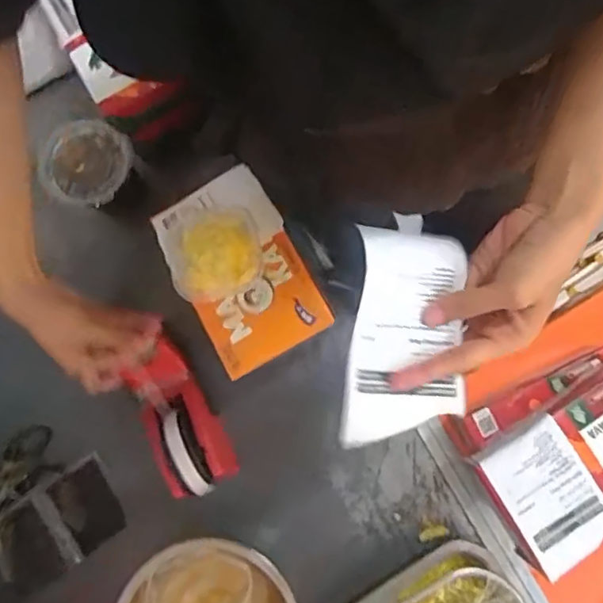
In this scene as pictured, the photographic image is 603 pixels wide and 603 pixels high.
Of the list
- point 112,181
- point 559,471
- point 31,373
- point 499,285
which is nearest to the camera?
point 499,285

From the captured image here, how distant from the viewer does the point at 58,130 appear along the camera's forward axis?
0.58 metres

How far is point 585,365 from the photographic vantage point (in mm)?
577

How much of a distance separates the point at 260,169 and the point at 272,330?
15.6 cm

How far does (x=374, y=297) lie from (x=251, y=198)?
0.23m

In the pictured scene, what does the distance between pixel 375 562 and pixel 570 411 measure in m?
0.26

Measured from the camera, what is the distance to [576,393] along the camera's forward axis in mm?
559

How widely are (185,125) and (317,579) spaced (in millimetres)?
518

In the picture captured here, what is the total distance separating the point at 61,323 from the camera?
524 millimetres

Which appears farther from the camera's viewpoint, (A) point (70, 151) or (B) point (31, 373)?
(B) point (31, 373)

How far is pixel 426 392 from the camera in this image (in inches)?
14.79

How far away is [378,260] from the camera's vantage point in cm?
35.8

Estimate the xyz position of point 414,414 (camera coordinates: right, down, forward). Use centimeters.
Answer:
(7.6, 7.2, 37.5)

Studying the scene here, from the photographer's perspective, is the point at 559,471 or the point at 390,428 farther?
the point at 559,471

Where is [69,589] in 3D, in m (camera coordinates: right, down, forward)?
(-0.238, 0.293, 0.628)

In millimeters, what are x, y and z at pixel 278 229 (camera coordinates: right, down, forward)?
(-21, -73, 542)

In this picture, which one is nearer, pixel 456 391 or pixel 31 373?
pixel 456 391

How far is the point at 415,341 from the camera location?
1.242ft

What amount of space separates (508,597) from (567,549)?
9.1 cm

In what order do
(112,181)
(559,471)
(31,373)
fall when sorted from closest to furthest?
(559,471), (112,181), (31,373)

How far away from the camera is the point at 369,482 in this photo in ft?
2.07

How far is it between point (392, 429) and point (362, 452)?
0.28 metres

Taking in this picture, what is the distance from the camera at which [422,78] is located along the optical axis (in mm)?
307
